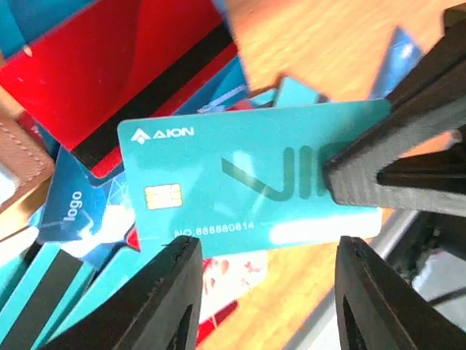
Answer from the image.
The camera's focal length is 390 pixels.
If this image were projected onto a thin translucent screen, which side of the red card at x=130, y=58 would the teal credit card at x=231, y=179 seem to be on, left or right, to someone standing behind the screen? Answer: left
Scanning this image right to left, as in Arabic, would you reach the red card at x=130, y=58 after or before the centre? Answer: after
